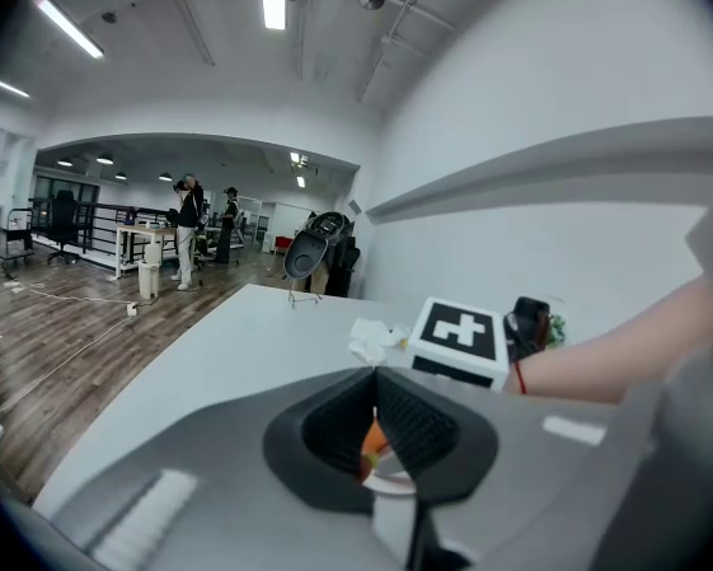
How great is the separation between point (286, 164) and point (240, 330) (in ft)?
15.062

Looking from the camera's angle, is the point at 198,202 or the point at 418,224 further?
the point at 198,202

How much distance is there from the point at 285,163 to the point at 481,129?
14.252 ft

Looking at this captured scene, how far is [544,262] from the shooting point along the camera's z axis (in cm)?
52.9

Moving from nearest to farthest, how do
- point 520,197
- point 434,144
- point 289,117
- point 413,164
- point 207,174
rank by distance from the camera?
point 520,197 → point 434,144 → point 413,164 → point 289,117 → point 207,174

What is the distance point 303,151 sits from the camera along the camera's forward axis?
2.077 m

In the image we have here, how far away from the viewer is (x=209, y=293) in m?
2.131

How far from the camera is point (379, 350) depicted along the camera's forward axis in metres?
0.442

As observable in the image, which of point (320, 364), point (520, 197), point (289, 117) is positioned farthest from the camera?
point (289, 117)

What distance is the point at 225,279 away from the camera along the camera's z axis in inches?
106.81

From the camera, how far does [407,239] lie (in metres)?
1.530

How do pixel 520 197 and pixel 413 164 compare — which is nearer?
pixel 520 197

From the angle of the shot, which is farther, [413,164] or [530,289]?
[413,164]

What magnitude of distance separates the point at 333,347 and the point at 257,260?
4.359 m

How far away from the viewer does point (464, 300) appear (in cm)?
89.9

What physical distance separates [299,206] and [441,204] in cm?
371.7

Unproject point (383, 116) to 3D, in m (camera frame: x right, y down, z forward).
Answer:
(0.350, -2.388, 2.131)

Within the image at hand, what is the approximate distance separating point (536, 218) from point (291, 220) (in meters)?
4.379

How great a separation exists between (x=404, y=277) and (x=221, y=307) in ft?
4.138

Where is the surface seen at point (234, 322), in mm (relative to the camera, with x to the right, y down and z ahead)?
(-312, 97, 450)

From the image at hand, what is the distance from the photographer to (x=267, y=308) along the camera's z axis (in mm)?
585

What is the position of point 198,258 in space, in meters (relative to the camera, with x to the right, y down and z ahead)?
(-2.937, -0.452, 3.025)

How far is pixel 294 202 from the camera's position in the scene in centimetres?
411.5
